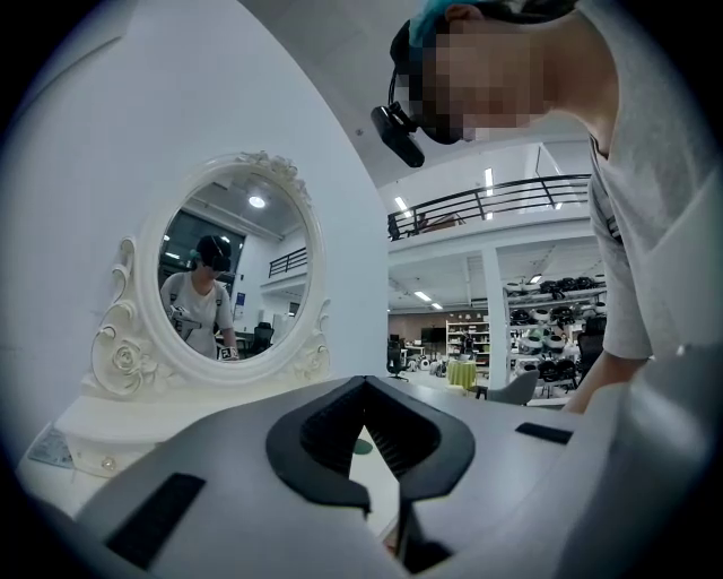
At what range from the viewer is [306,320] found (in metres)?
0.541

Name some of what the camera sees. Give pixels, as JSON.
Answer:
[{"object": "oval mirror", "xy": [220, 270]}]

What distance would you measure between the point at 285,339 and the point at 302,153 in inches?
27.85

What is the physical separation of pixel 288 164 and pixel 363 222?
0.527 meters

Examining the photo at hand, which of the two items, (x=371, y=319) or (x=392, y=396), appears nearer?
(x=392, y=396)

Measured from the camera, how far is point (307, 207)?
1.836ft

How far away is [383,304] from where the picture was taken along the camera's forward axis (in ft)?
3.503

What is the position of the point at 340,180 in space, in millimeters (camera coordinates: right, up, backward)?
(-100, 565, -769)

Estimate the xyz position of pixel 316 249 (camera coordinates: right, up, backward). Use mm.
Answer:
(-161, 157, -607)

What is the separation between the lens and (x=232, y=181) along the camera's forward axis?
0.376 metres

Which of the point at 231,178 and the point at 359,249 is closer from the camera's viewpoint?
the point at 231,178

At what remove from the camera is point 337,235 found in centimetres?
70.9

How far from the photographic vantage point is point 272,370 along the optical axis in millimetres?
413

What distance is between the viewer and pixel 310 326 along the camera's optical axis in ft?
1.788

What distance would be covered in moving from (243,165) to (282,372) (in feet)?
2.015

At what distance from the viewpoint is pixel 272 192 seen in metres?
0.490

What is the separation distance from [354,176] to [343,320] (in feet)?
2.712

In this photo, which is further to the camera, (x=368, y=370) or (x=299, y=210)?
(x=368, y=370)
